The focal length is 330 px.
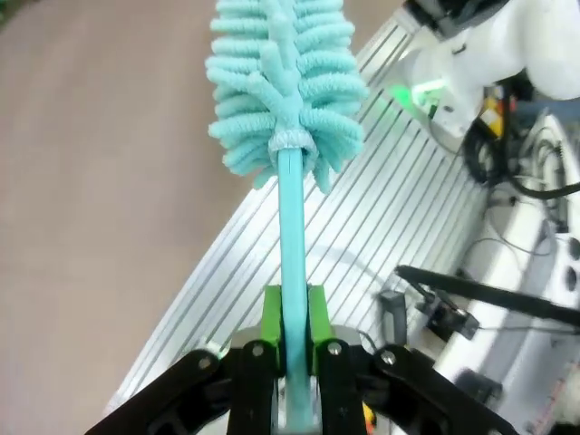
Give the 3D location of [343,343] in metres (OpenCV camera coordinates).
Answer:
(0.018, 0.041, 0.105)

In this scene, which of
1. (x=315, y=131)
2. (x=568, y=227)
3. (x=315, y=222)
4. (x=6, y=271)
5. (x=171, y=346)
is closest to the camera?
(x=315, y=131)

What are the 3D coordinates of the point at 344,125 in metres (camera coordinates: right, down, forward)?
(0.022, -0.039, 0.128)

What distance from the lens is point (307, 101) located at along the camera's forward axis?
127 millimetres

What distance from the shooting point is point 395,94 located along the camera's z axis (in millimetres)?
631

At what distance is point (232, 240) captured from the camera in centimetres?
54.3

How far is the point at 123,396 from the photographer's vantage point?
474 millimetres

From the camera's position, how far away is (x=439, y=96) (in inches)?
23.25

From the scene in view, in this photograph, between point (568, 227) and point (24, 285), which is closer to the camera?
point (24, 285)

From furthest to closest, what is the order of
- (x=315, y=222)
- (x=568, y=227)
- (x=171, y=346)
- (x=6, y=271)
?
(x=568, y=227) → (x=315, y=222) → (x=171, y=346) → (x=6, y=271)

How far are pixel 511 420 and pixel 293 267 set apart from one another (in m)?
0.862

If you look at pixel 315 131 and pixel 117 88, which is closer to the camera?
pixel 315 131

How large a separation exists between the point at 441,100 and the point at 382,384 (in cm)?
65.2

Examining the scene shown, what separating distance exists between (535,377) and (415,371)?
0.840 meters

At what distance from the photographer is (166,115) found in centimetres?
35.8

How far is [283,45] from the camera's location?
0.383ft

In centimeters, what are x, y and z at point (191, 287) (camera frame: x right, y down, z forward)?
(-16.3, 10.8, 52.0)

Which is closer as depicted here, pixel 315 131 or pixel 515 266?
pixel 315 131

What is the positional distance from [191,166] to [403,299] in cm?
47.9

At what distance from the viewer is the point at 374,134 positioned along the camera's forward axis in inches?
24.52

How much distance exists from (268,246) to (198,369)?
469 millimetres

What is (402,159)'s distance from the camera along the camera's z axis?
645mm

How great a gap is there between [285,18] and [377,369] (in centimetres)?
13.4
